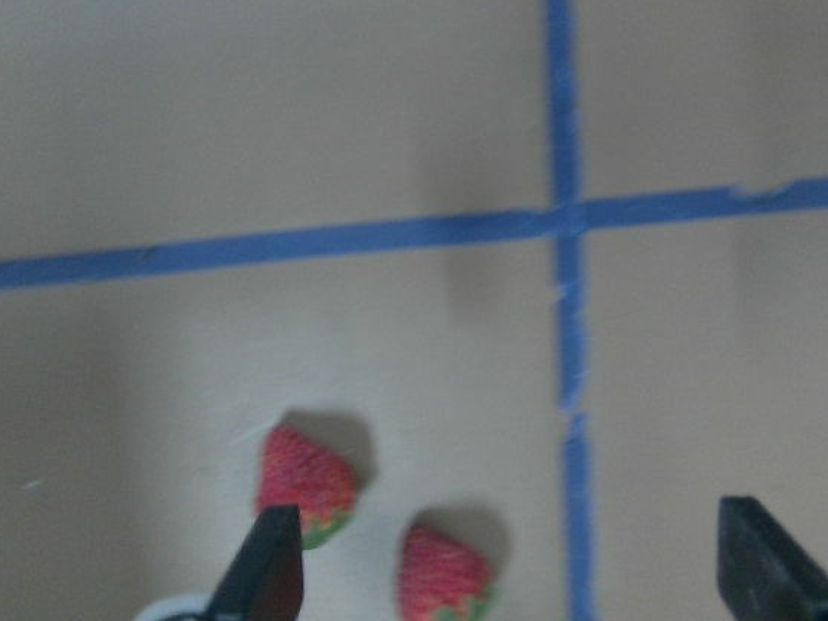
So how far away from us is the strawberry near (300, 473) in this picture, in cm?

~22.3 cm

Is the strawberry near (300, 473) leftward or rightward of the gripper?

left

